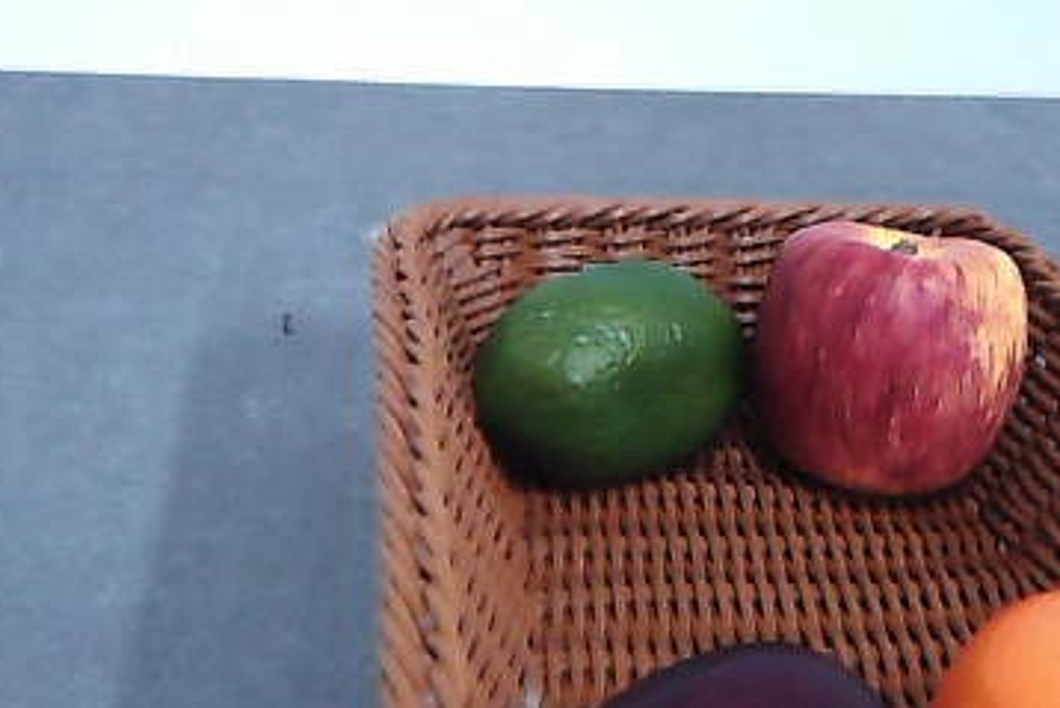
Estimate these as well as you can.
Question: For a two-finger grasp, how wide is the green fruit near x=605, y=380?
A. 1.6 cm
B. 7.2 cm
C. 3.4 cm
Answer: B. 7.2 cm

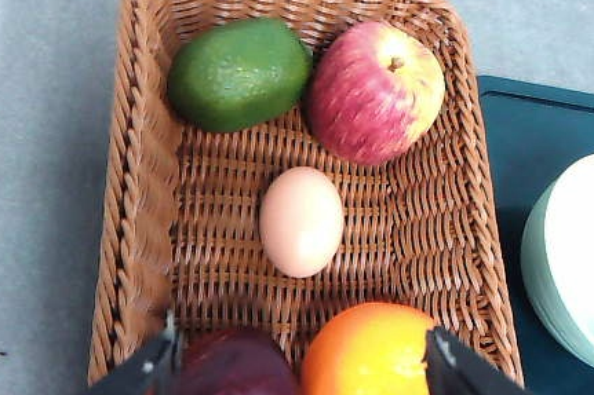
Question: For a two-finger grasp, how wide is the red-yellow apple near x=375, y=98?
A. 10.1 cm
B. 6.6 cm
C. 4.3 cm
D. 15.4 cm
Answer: B. 6.6 cm

